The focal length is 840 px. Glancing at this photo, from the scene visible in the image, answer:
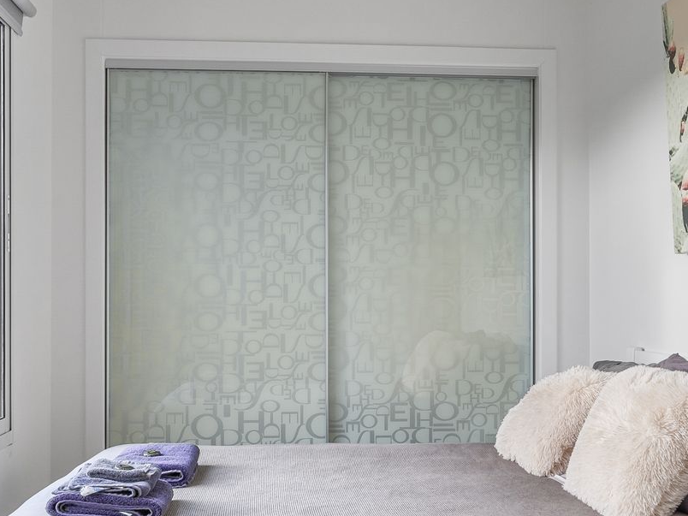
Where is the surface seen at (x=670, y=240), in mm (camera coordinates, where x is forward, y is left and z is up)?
(3095, -1214, 65)

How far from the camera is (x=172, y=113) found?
391 cm

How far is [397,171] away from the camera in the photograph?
3.98 m

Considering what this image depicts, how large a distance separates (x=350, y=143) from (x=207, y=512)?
219cm

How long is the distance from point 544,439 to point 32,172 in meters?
2.35

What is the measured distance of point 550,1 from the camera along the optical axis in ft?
13.1

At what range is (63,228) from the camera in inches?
151

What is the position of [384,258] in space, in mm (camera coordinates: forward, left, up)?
(3950, -193, -3)

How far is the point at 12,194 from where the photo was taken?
3287 mm

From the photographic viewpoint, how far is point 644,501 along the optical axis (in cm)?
206

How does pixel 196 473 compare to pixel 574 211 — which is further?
pixel 574 211

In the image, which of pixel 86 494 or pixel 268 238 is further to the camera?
pixel 268 238

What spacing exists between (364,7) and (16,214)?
1779mm

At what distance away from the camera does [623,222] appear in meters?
3.54

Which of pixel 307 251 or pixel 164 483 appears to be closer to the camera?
pixel 164 483

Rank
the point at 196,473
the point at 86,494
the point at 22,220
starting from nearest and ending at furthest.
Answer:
the point at 86,494
the point at 196,473
the point at 22,220

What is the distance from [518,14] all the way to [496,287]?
1283 mm

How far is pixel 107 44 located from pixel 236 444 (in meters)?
1.89

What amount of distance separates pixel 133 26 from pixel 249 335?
149 centimetres

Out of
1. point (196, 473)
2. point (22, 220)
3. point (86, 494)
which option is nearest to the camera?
point (86, 494)

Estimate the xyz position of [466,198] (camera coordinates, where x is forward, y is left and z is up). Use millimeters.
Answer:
(3991, -585, 277)

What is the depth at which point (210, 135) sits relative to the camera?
3.91 meters

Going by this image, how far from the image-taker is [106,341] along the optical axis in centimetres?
381
